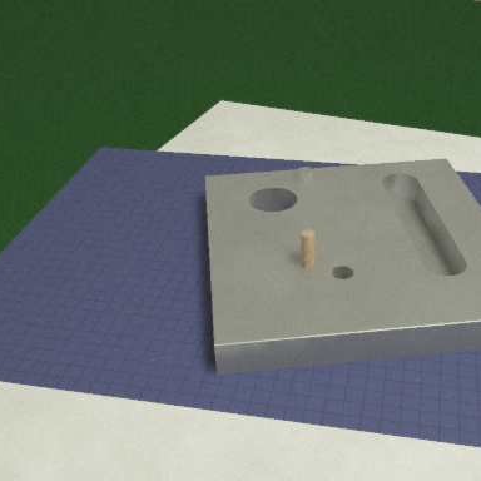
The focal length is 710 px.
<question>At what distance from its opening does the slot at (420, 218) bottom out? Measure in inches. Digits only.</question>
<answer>0.9</answer>
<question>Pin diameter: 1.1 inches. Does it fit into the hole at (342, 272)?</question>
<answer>No.</answer>
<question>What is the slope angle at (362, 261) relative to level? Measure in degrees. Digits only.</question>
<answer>0</answer>
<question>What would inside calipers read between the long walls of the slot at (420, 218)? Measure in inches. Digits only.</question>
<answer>1.2</answer>
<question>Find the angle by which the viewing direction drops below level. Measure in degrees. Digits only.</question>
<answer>33</answer>
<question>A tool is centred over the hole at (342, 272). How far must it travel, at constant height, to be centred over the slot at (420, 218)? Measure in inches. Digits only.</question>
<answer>3.6</answer>
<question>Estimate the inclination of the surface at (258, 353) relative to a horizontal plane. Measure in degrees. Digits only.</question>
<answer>90</answer>
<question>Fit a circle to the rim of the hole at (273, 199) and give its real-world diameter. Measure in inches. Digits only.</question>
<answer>1.5</answer>
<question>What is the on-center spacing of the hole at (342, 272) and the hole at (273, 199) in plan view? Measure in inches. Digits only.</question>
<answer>4.4</answer>
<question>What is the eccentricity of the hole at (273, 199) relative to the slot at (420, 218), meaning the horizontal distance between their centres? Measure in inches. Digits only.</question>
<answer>4.5</answer>
